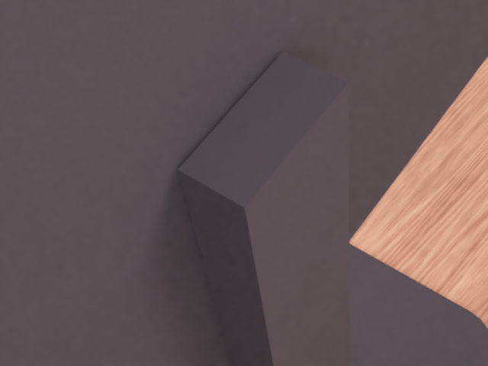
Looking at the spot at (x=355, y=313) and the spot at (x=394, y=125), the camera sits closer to the spot at (x=394, y=125).
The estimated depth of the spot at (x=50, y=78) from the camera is 209 millimeters.
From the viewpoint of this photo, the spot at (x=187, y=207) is 296 millimeters away.
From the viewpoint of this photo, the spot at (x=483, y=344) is 520 millimeters away.
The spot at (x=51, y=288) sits 251 millimeters from the camera.
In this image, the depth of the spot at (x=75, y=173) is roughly 234 millimeters.
